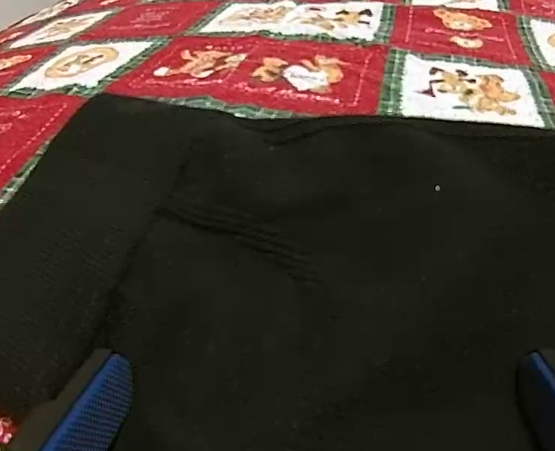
**Which is closest to the camera between the red patchwork quilt at column 306, row 76 and the spot at column 291, row 427? Answer in a sentence.**
The nearer one is the spot at column 291, row 427.

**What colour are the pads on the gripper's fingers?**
The pads on the gripper's fingers are blue.

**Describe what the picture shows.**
A piece of dark cloth with a few creases is spread over a quilt with teddy bear pictures in its squares, seen from between the fingers of a gripper.

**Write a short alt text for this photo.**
Black fabric lies on a patchwork quilt, with gripper fingertips at the lower edges.

